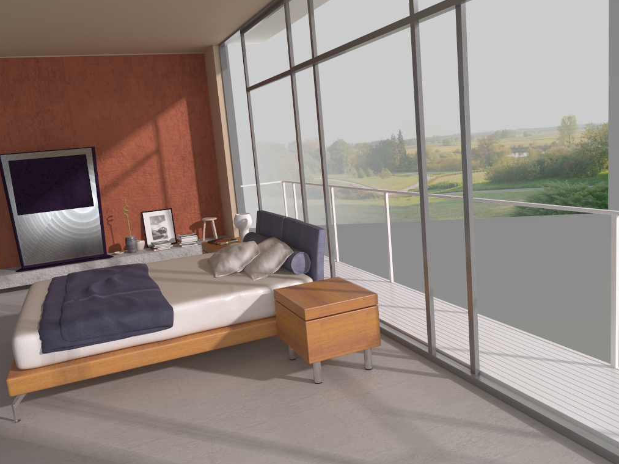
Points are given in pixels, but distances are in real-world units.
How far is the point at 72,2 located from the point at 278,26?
2.70m

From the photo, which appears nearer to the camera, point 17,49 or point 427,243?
point 427,243

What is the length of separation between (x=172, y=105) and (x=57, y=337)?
5352 millimetres

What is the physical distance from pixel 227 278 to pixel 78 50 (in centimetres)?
468

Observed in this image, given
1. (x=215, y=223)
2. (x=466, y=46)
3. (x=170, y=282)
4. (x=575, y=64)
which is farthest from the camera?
(x=575, y=64)

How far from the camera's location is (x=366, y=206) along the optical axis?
983 inches

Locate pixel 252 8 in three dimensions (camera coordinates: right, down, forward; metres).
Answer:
(-0.63, -2.47, 5.98)

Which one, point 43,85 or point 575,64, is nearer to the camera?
point 43,85

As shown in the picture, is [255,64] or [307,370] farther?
[255,64]

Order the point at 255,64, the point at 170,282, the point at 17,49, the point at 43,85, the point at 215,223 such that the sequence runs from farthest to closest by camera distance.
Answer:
the point at 255,64
the point at 215,223
the point at 43,85
the point at 17,49
the point at 170,282

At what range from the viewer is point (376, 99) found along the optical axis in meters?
23.9

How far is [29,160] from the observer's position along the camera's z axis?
287 inches

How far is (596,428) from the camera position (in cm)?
280

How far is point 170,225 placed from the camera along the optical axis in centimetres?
845

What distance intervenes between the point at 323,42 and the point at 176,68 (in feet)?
56.2

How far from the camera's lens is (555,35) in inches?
848

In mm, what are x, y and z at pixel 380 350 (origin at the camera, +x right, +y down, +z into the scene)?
(557, 930, 4259)

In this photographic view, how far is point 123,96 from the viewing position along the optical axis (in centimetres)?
802

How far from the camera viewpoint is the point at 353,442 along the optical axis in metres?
3.00

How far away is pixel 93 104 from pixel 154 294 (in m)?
4.71

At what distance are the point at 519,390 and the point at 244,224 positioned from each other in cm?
366

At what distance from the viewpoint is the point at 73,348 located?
374 cm

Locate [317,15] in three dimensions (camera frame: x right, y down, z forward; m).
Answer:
(0.35, -9.58, 23.98)
